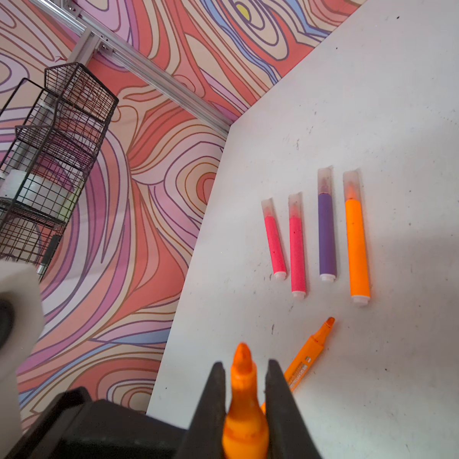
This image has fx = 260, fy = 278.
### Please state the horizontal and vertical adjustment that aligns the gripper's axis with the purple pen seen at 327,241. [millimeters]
The alignment correction needed for the purple pen seen at 327,241 in the gripper's frame is 92 mm to the right and 46 mm down.

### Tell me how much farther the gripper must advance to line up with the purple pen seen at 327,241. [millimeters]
Around 173 mm forward.

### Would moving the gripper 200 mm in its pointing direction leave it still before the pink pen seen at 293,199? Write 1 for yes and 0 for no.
1

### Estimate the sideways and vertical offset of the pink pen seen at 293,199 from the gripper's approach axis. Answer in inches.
The alignment correction needed for the pink pen seen at 293,199 in the gripper's own frame is 2.9 in to the right and 1.4 in down.

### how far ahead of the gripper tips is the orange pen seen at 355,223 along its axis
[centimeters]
About 16.2 cm along the axis.

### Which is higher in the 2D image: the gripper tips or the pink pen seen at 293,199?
The pink pen seen at 293,199 is higher in the 2D image.

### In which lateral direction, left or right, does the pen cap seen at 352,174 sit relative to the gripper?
The answer is right.

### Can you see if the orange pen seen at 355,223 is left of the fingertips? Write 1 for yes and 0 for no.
0

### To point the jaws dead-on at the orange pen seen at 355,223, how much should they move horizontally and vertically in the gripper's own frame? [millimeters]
To line the gripper up with the orange pen seen at 355,223 in its own frame, it should move 112 mm to the right and 21 mm down.

